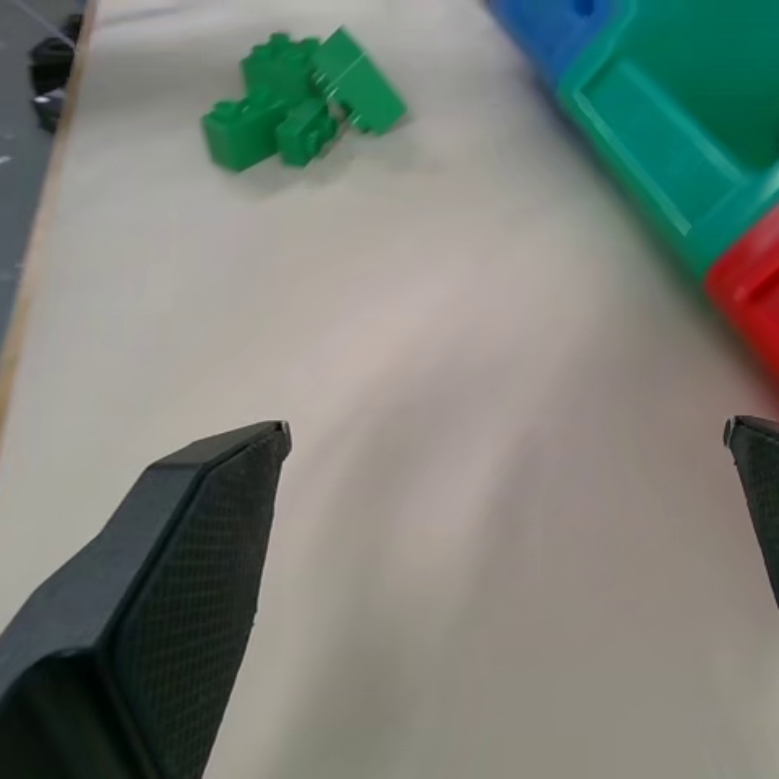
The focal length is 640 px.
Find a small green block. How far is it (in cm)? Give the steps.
Pixel: (351, 80)
Edges: (336, 101), (376, 68)
Size in the image = √((376 − 336)² + (101 − 68)²) = 52 px
Real size ≈ 2.2 cm
Depth = focal length × real size ÷ size in the image = 640 × 2.2 ÷ 52 = 27.1 cm
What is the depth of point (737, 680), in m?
0.128
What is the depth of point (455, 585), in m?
0.146
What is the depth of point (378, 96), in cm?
27.1
